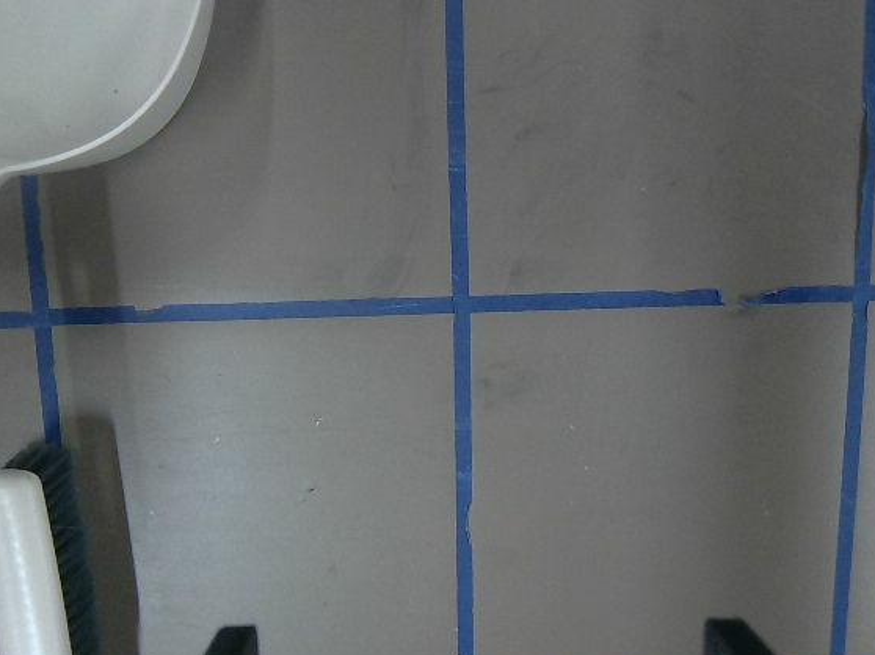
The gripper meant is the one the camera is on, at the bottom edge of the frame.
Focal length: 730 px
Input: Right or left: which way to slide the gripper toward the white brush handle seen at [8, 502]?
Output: left
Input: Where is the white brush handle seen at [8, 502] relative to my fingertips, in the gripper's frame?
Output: 23.5 cm left; 3.1 cm down; 22.0 cm forward
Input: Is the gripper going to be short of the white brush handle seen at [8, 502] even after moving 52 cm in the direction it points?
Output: No
